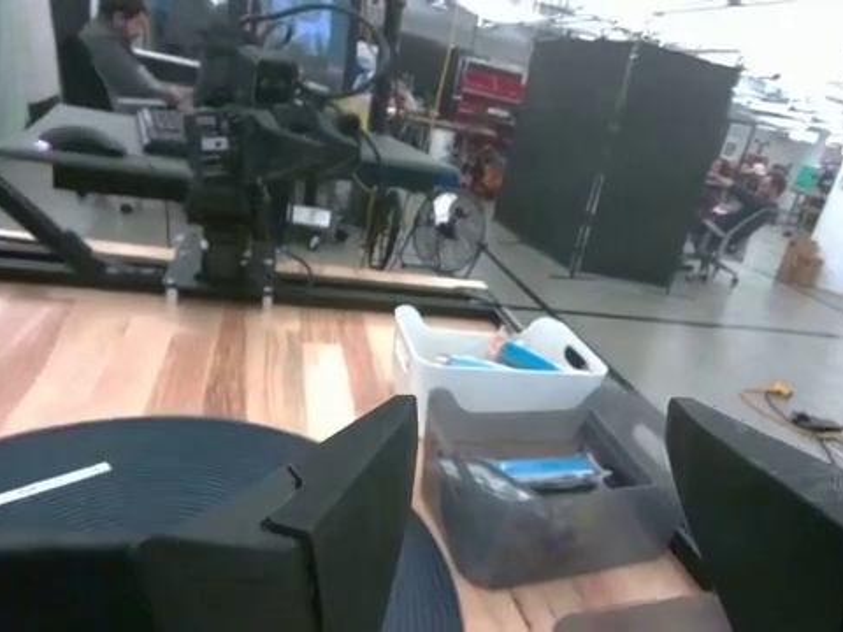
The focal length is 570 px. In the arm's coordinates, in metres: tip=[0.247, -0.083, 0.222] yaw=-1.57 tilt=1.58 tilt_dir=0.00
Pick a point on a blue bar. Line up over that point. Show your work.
Blue bar: at (540, 473)
Spot straight below the gripper: below the picture
Offset right in the picture ~ 0.090 m
Offset up in the picture ~ 0.308 m
Picture right, in the arm's axes = (cos(yaw), sin(yaw)) = (cos(-1.57), sin(-1.57)) = (0.001, -1.000)
Picture up, in the arm's axes = (-sin(yaw), cos(yaw)) = (1.000, 0.001)
Move = offset right * picture right + offset up * picture up = 0.090 * (0.001, -1.000) + 0.308 * (1.000, 0.001) = (0.308, -0.090) m
Goal = tip + move = (0.247, -0.083) + (0.308, -0.090) = (0.555, -0.173) m
Length of the move = sqrt(0.308**2 + (-0.090)**2) = 0.321 m
Already lined up (within 0.02 m)? 0.321 >= 0.02, so no
